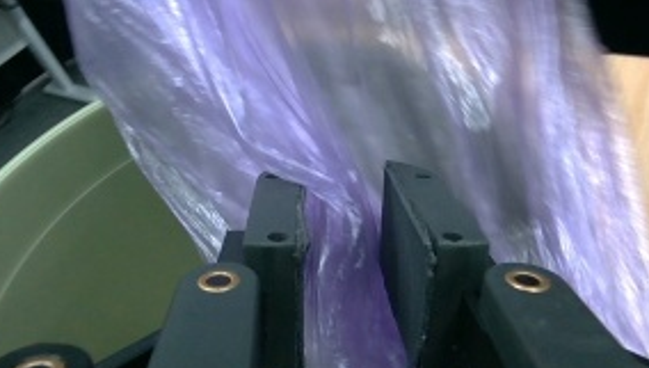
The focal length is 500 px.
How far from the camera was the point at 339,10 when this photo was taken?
0.132 meters

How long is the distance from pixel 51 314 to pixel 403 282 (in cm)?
18.1

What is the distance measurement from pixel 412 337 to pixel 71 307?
0.614 ft

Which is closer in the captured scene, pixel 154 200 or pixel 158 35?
pixel 158 35

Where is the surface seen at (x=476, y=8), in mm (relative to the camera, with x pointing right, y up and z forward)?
(40, 47, 136)

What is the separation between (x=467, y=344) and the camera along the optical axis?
0.083 m

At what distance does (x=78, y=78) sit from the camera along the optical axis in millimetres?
2012

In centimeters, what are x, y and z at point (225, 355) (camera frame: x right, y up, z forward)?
(-1.2, -2.0, 5.8)

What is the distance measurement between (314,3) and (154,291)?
0.599ft

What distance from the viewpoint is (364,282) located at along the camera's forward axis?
0.116 metres

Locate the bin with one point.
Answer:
[46,257]

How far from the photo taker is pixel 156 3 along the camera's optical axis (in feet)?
0.425

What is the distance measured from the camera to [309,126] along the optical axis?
4.89 inches

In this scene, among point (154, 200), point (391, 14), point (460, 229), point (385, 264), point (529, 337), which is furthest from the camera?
point (154, 200)

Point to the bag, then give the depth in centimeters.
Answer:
(334,62), 13.1 centimeters

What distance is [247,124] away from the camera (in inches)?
4.82

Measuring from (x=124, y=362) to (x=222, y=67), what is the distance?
82 mm

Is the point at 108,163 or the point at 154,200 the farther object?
the point at 154,200

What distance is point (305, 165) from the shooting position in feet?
0.384
